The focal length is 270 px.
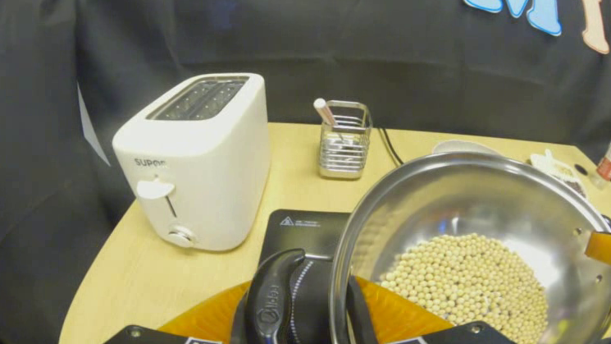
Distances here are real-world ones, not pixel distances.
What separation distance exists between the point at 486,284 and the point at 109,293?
0.402m

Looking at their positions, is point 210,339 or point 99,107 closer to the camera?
point 210,339

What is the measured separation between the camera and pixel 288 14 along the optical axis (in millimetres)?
432

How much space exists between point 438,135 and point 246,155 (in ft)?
1.621

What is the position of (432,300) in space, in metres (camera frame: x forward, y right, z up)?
(0.173, 0.103, -0.121)

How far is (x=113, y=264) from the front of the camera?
25.2 cm

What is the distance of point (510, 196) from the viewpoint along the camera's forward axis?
0.218 meters

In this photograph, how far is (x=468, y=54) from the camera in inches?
18.57

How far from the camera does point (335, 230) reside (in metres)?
0.271

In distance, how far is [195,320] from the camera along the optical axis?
88mm

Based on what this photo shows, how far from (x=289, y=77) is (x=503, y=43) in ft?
1.810

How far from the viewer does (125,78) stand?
19.40 inches

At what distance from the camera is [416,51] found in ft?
1.576

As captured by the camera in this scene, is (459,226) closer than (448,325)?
No

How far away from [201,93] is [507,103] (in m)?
0.730

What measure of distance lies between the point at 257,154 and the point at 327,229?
0.146m

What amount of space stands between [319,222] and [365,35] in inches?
17.18

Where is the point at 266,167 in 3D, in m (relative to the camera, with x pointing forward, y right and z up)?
(0.413, -0.061, 0.008)

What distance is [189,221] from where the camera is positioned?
0.250 meters

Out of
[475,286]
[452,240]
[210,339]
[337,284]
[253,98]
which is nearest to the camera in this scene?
[210,339]

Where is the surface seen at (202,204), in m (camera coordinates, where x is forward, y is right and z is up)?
(0.236, -0.098, -0.036)

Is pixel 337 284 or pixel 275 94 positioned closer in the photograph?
pixel 337 284

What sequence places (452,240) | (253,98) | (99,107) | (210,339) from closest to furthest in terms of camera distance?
(210,339) < (452,240) < (253,98) < (99,107)
